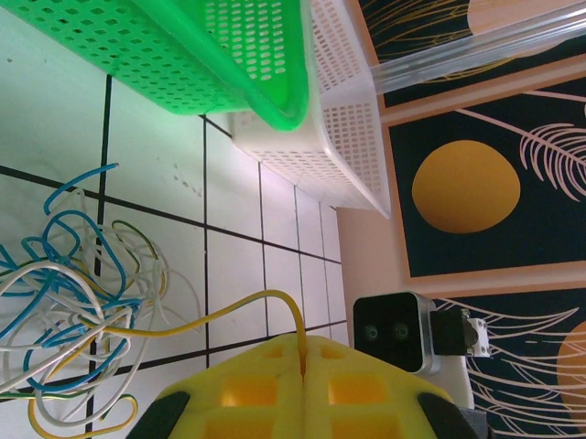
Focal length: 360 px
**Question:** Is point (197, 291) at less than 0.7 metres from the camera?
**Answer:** Yes

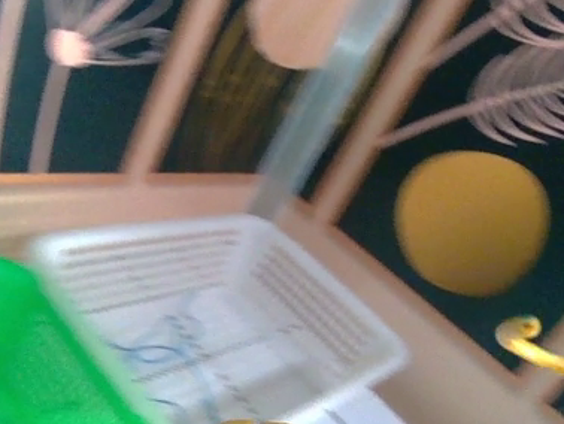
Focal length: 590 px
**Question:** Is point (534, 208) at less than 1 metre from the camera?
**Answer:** Yes

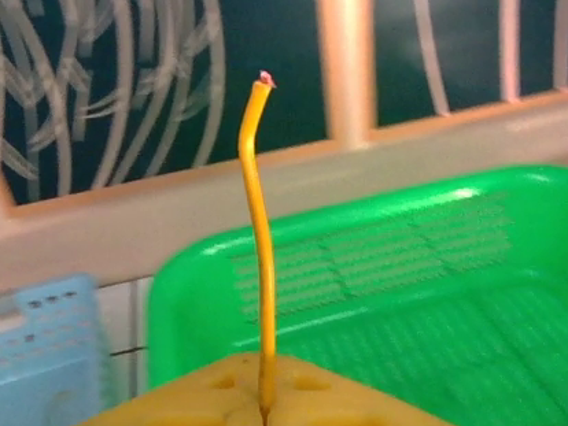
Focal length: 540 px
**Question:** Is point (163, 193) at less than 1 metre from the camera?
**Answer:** Yes

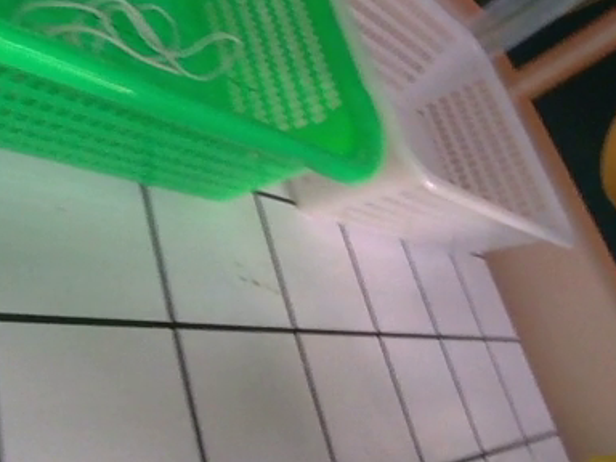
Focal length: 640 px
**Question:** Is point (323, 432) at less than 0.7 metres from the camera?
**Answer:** Yes

